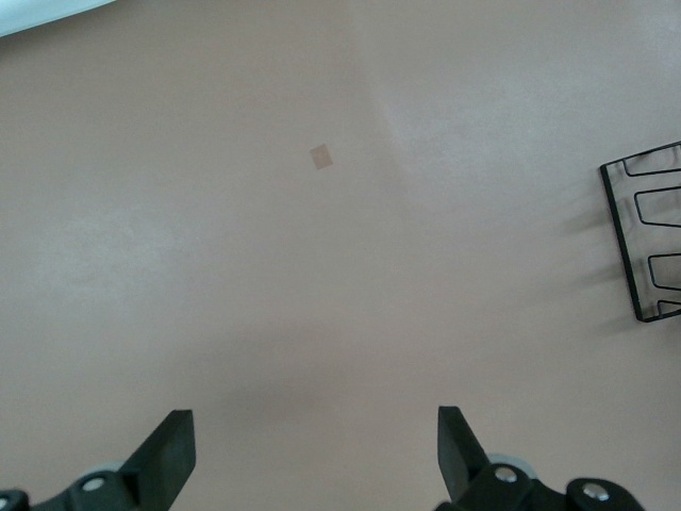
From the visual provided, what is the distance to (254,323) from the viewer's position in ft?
1.932

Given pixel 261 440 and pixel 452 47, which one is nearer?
pixel 452 47

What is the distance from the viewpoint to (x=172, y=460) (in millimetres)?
132

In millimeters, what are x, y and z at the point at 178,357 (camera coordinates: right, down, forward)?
(-241, 141, 597)

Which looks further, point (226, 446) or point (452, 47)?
point (226, 446)

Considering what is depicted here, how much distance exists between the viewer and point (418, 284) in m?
0.576

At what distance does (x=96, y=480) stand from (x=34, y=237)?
24.70 inches

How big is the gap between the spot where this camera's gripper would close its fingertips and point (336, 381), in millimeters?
441

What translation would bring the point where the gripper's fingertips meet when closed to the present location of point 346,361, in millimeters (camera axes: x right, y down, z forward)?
(14, 82, 424)

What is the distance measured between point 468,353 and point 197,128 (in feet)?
1.620

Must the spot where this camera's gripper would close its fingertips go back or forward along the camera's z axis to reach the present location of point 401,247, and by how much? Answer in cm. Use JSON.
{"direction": "forward", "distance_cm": 40.9}

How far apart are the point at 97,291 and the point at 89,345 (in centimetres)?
8.2

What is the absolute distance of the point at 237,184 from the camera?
575 millimetres

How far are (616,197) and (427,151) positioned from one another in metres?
0.265

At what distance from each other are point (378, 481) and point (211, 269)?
39.1 cm

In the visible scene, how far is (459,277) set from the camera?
0.573m

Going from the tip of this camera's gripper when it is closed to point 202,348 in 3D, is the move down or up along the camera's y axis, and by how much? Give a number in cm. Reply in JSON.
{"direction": "down", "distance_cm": 6.6}

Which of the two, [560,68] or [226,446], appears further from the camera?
[226,446]

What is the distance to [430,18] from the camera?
0.548 metres

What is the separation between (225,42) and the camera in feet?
1.838

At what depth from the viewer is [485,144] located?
558mm

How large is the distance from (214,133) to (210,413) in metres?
0.402

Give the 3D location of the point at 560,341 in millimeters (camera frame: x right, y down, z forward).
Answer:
(303, 114, 574)

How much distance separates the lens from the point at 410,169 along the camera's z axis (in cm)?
56.5

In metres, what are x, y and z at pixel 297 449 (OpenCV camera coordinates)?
(-0.068, 0.277, 0.600)
